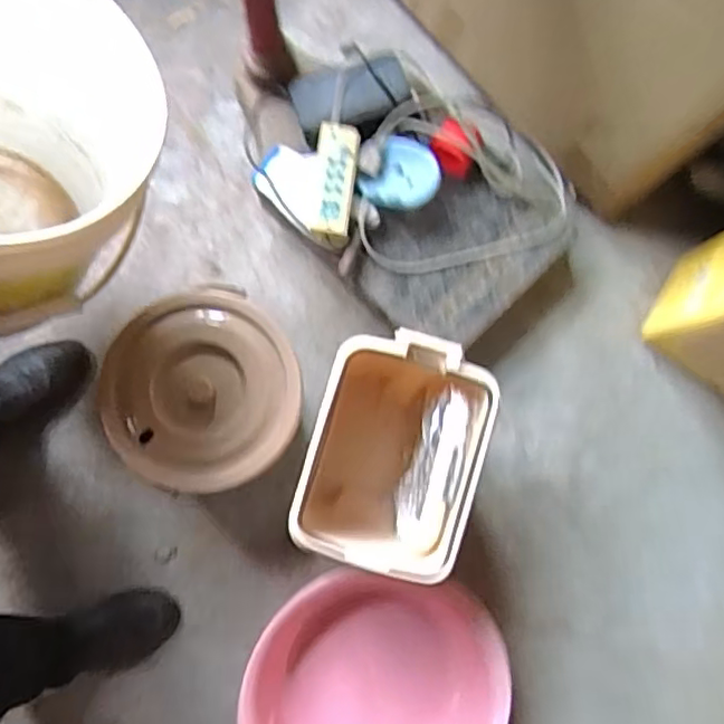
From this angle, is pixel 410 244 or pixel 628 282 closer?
pixel 410 244

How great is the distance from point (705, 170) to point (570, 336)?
0.33m

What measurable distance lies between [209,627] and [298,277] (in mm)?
573

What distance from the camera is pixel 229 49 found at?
107.1 centimetres

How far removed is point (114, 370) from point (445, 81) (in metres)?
0.66

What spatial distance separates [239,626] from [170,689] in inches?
5.58

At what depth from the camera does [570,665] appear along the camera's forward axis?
3.422ft

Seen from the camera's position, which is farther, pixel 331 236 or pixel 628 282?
pixel 628 282

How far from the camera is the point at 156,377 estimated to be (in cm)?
84.2

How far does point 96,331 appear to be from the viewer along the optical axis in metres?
1.08

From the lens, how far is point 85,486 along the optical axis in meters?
1.02

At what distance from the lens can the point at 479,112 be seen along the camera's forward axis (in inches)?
37.88

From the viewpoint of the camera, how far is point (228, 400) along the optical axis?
83.4 cm

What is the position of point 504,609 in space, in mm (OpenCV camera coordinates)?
(219, 381, 1017)

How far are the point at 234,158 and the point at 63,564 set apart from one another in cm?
70.2

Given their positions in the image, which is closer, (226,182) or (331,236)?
(331,236)

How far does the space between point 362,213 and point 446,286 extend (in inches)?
6.46

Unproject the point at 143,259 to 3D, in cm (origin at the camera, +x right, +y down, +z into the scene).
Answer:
(-35.8, -16.8, 108.3)

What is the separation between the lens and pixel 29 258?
0.57 metres

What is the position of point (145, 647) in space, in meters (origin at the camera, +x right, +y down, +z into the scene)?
(-0.329, 0.434, 1.005)

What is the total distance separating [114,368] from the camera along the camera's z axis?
858 millimetres
